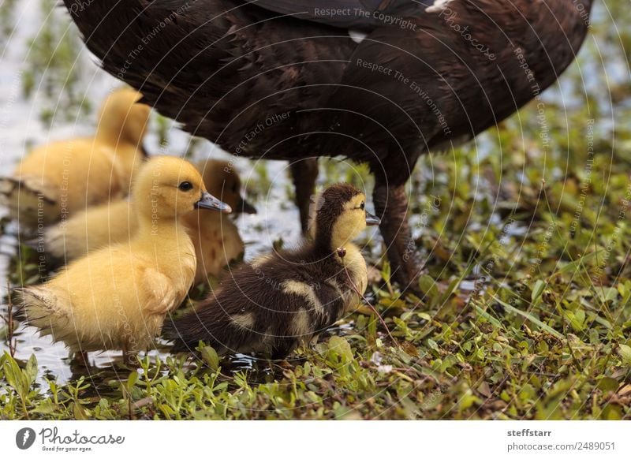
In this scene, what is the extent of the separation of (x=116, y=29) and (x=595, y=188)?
2.62m

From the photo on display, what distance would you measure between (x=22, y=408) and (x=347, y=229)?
4.01ft

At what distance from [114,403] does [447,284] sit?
1566 millimetres

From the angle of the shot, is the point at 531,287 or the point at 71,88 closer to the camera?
the point at 531,287

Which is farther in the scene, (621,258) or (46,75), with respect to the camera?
(46,75)

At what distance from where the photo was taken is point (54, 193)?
410cm

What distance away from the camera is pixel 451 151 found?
4969 mm

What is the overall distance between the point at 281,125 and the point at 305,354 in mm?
896

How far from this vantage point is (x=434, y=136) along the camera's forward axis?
3.54 meters

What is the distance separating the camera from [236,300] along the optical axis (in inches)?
118

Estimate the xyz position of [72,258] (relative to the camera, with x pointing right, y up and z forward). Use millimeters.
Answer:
(-1010, -119, 3680)

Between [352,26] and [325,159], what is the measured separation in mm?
1452

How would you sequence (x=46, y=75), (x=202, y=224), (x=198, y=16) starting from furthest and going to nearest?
(x=46, y=75), (x=202, y=224), (x=198, y=16)

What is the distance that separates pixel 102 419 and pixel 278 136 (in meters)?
1.30

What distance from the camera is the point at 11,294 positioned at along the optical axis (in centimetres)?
353

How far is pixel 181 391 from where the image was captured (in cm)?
280

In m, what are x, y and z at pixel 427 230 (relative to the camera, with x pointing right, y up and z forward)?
(0.53, -0.01, 4.21)

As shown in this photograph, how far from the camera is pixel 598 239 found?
4.01 metres

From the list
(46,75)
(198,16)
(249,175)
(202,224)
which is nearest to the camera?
(198,16)

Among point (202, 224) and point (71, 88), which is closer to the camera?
point (202, 224)

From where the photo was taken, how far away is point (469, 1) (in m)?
3.26

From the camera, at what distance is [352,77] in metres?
3.25

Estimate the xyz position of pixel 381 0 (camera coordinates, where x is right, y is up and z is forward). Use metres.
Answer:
(0.24, 0.84, 3.25)
